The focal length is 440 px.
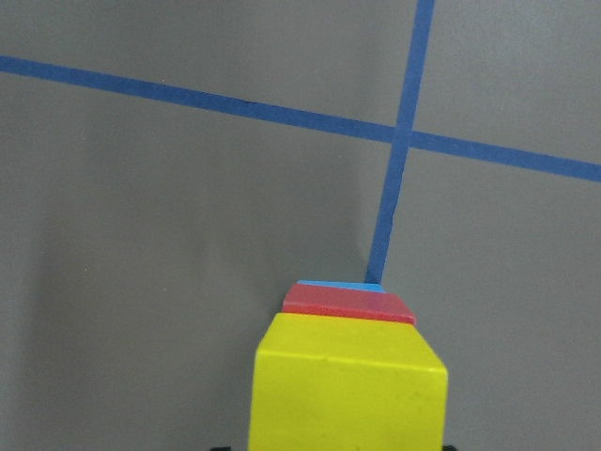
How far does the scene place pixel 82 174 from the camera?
287 mm

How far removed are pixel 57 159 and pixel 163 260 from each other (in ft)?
0.318

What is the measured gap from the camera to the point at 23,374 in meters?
0.291

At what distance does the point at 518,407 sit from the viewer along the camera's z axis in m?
0.284

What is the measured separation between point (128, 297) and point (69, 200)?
0.075m

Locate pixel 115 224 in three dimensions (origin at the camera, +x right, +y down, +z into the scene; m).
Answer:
(-0.122, -0.002, 0.288)

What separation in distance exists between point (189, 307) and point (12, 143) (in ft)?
0.526

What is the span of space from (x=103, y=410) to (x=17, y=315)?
0.086 meters

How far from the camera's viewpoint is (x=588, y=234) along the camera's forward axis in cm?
28.0

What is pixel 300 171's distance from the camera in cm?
28.4

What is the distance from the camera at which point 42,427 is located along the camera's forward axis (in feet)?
0.959

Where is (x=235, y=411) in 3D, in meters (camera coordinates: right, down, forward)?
(-0.043, 0.122, 0.289)

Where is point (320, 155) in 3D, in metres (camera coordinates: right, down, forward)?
(0.013, -0.047, 0.284)

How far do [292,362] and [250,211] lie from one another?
0.157 metres

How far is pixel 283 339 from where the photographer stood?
0.156 meters

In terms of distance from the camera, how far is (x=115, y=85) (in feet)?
0.937

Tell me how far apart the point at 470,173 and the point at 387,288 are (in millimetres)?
92

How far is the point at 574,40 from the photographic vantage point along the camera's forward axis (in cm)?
27.8
